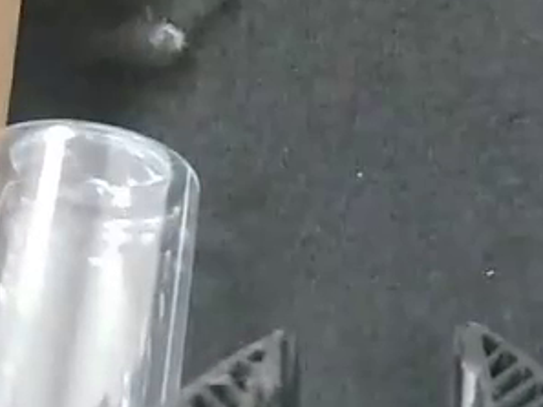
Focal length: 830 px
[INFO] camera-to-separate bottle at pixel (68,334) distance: 0.171 m
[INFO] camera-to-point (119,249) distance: 0.179 m
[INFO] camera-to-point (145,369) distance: 0.172 m
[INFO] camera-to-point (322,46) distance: 0.209 m
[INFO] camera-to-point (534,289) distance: 0.188 m
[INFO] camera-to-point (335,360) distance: 0.182 m
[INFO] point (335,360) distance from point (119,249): 0.052 m
